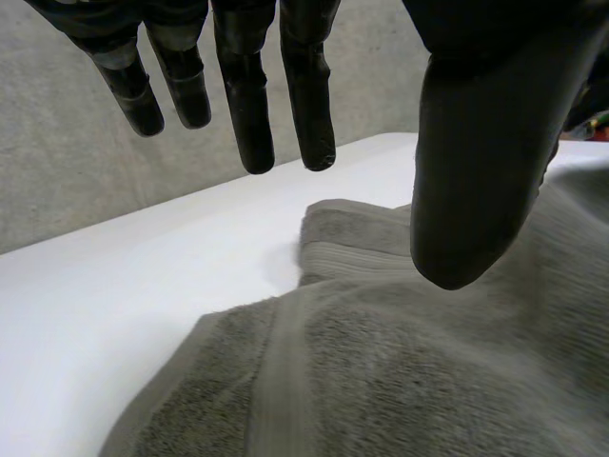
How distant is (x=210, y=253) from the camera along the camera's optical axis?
41.9 cm

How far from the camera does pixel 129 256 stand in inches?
18.12

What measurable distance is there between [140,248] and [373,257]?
0.314m

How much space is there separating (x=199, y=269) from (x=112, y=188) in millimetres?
349

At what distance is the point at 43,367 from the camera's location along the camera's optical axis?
0.270 meters

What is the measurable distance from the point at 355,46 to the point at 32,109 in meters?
0.678

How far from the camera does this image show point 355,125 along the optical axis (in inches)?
37.39

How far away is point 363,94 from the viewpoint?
3.098 feet

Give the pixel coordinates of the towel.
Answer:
(428,382)

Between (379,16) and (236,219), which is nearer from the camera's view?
(236,219)

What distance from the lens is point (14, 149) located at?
539 mm

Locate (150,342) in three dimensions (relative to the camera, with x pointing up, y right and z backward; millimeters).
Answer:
(-82, -115, -277)

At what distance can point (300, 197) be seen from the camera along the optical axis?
56.8 centimetres

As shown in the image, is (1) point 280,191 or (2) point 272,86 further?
(2) point 272,86

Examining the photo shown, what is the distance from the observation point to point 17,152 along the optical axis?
542 mm

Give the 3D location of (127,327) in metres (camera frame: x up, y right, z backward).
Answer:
(-0.078, -0.144, -0.302)

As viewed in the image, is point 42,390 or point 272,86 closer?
point 42,390

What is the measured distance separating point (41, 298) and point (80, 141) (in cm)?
30.5
